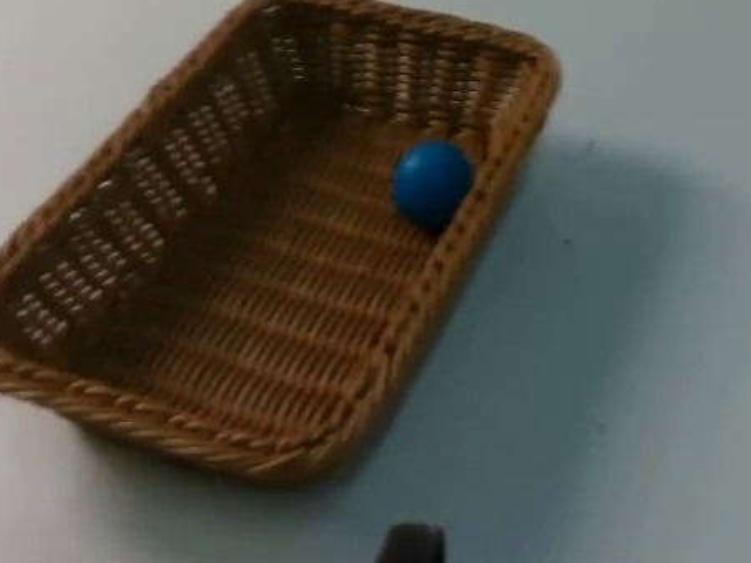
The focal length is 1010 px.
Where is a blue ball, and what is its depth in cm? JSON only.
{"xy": [432, 173], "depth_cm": 52.2}
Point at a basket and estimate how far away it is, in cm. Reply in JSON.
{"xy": [223, 298], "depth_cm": 51.8}
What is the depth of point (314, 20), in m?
0.597
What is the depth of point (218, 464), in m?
0.403
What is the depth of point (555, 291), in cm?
52.1
